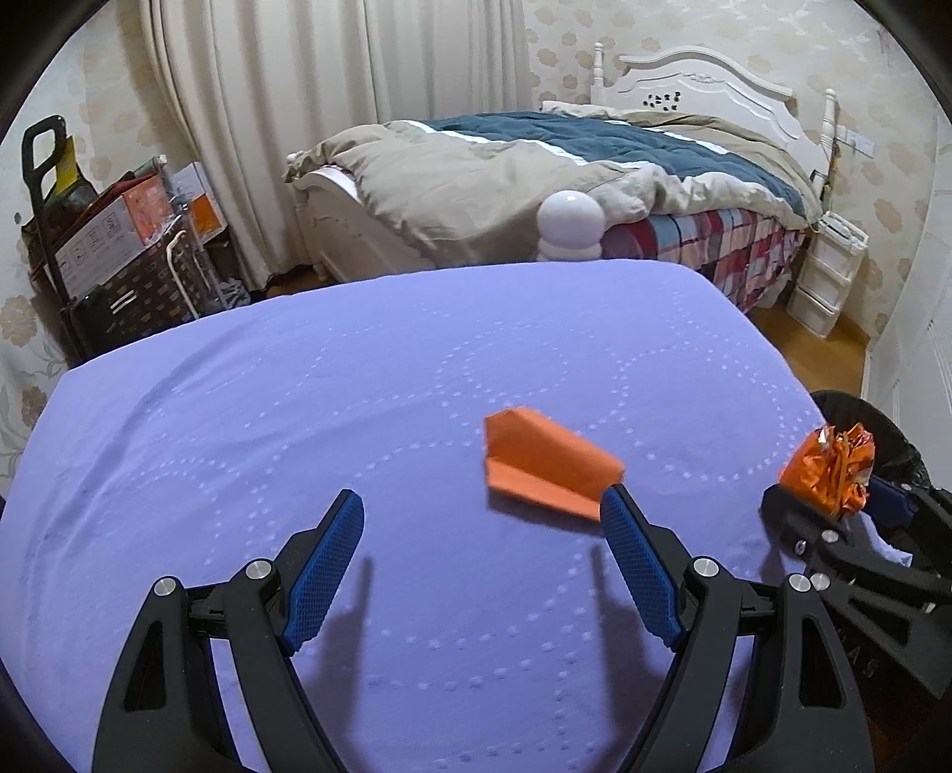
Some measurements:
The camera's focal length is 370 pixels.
| the folded orange paper at column 548, row 470 width (real) (centimeters) | 3.1 |
| lens-to-folded orange paper at column 548, row 470 distance (centimeters) | 13.5 |
| the folded orange paper at column 548, row 470 maximum length (centimeters) | 5.5 |
